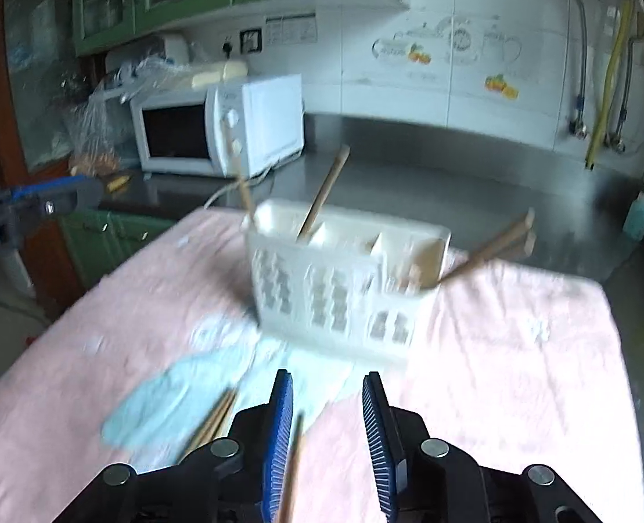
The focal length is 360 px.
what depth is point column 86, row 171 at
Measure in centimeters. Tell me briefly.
101.7 cm.
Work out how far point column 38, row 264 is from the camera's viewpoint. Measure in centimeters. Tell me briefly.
104.9 cm.
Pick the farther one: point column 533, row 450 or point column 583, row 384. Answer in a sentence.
Point column 583, row 384 is the more distant one.
